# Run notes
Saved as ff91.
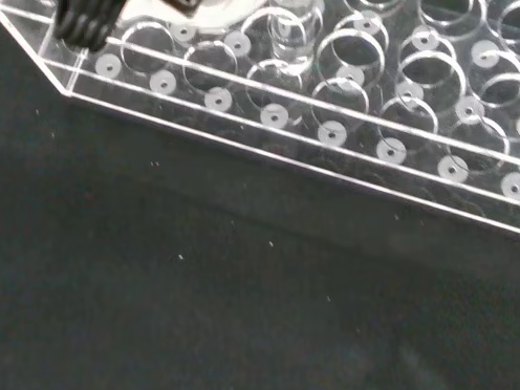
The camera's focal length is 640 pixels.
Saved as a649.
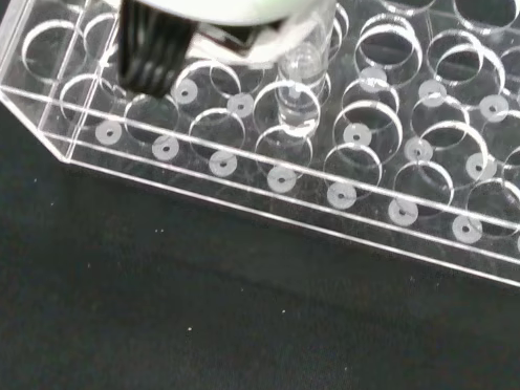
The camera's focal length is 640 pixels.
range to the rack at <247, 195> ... 9.8 inches
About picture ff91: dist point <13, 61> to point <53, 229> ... 3.0 inches
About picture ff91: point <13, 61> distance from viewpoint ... 10.6 inches
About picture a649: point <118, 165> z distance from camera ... 10.0 inches
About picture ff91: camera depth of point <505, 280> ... 9.6 inches
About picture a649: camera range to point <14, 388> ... 9.1 inches
